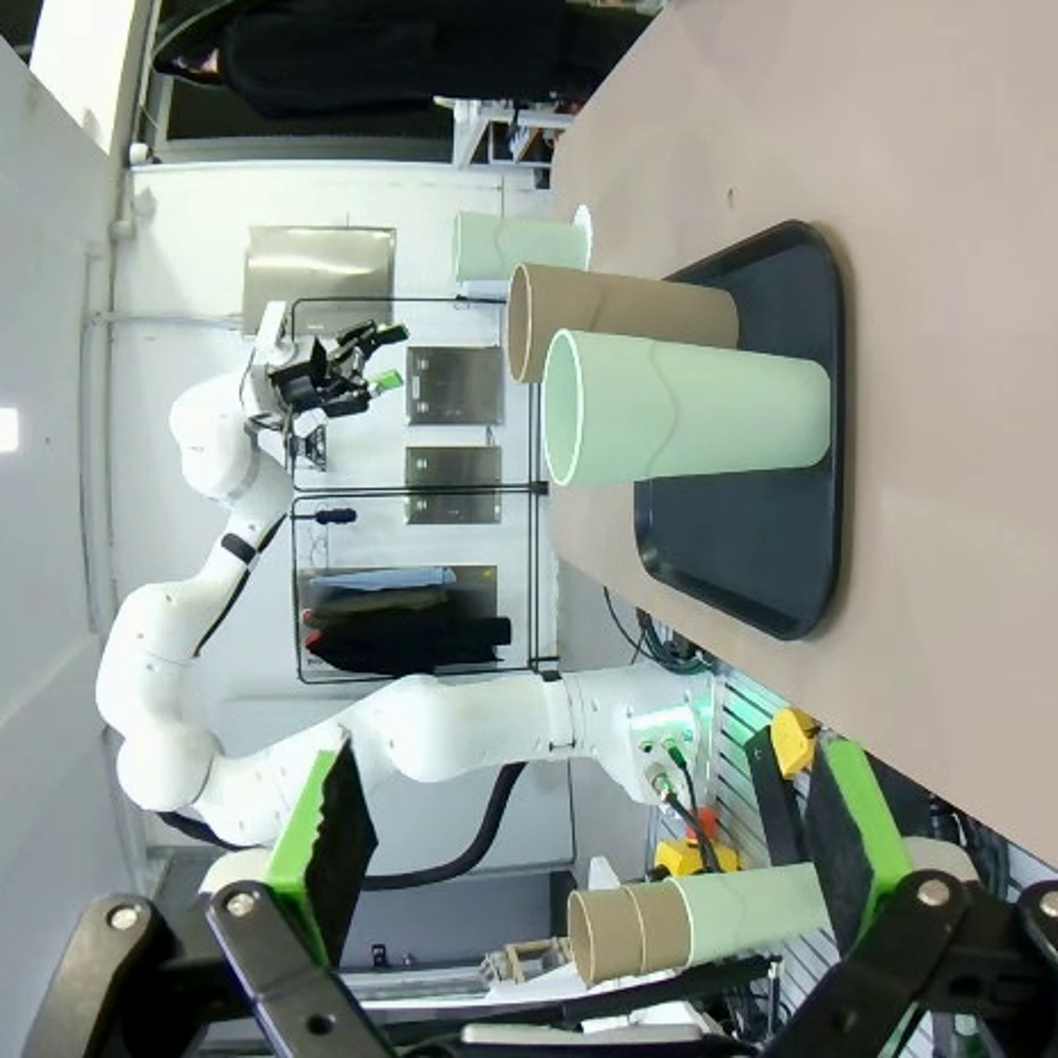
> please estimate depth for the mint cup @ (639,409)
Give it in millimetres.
423 millimetres
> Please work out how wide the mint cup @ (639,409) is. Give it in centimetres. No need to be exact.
7 centimetres
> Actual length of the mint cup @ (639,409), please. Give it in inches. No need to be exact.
7 inches
